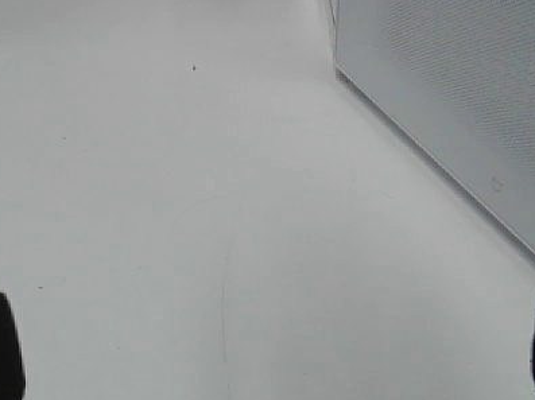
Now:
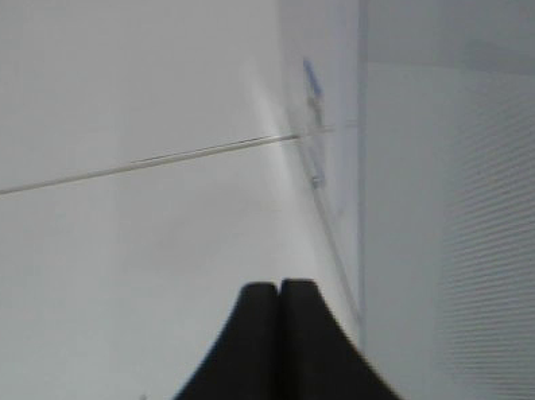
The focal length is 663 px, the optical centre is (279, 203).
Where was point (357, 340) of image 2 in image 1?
[333, 57]
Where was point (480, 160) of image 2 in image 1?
out of view
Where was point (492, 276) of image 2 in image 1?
out of view
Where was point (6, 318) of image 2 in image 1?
[101, 16]
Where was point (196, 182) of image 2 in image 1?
out of view
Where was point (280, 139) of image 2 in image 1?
out of view
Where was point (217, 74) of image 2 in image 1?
out of view
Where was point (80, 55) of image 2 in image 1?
out of view
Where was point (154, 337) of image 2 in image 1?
[201, 39]
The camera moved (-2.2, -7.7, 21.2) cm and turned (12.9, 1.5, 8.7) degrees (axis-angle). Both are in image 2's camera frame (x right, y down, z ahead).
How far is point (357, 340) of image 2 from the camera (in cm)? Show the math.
Same point in image 1: (333, 57)
Lens distortion: small
With the camera's turn undone = (333, 57) rotated by (-12.9, -1.5, -8.7) degrees = (304, 203)
Parallax in y = 203 - 340 = -137 px
Pixels from centre = 203 - 203 = 0 px
Depth = (focal length * move down - pixels from centre * move ahead) / parallax = (663 * (-7.7) - 0 * 21.2) / (-137) = (-5105.1 - 0) / (-137) = -5105.1 / (-137) = 37.3 cm
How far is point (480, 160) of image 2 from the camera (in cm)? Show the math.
Same point in image 1: out of view, so can't triangulate
Depth by eye ≈ 21.9 cm
